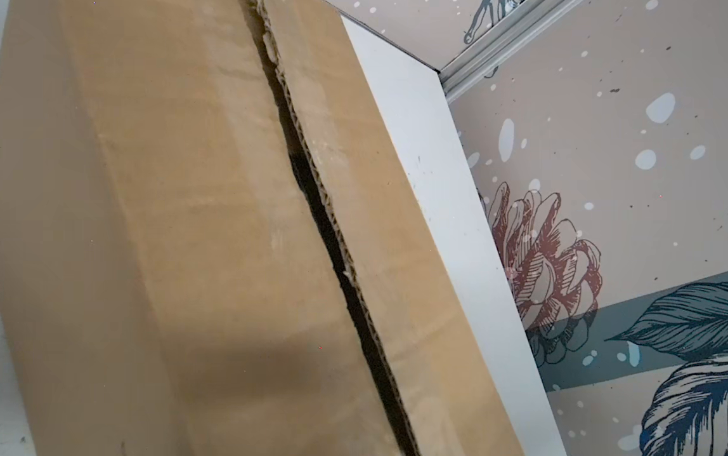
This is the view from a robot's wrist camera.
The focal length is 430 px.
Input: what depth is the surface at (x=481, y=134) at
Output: 76.3 cm
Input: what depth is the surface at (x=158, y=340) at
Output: 9.3 cm
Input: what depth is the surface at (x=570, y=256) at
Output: 64.5 cm
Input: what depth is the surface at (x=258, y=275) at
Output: 11.9 cm
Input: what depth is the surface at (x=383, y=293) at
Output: 15.0 cm
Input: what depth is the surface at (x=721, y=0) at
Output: 55.8 cm
